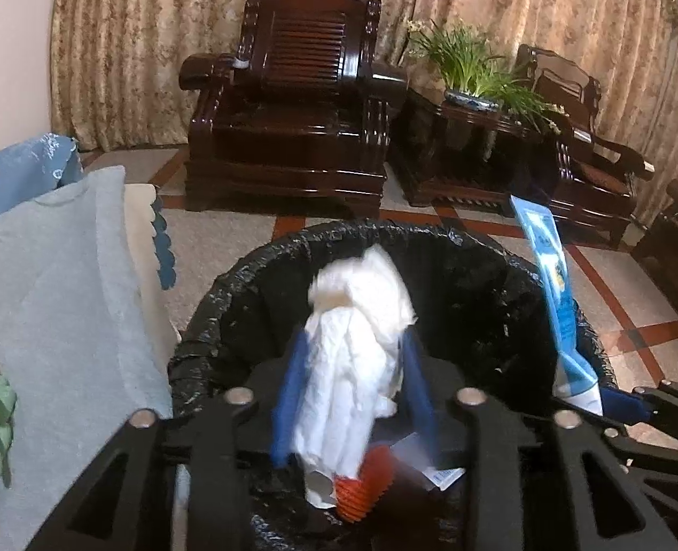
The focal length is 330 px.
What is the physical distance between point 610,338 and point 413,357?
1.368m

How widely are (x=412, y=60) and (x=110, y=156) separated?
195.6 centimetres

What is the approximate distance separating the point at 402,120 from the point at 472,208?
0.611 meters

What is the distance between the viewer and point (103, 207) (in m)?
0.287

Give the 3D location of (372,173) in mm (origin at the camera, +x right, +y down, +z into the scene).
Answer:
(123, -380, 1189)

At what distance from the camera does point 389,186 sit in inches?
63.89

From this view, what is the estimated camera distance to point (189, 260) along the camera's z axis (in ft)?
3.404

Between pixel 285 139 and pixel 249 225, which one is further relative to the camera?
pixel 249 225

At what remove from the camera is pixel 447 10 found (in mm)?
1309

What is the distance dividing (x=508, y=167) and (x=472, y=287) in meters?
1.579

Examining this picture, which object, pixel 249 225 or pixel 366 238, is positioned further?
pixel 249 225

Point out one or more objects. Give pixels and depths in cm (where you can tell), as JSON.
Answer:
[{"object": "black-lined trash bin", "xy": [465, 269], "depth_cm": 32.1}, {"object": "crumpled white tissue", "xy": [353, 349], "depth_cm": 11.5}, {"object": "tube", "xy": [553, 301], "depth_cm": 13.7}, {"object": "light blue cloth", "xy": [59, 290]}, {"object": "potted plant", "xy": [470, 61], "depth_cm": 117.8}]

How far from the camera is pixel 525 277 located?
0.290 meters

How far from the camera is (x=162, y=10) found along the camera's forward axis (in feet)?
4.111

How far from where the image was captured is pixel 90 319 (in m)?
0.203

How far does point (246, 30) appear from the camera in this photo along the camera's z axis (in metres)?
1.264

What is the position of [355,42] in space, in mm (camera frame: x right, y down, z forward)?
(67, -1171, 1356)

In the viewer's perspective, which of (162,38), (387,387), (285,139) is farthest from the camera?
(162,38)
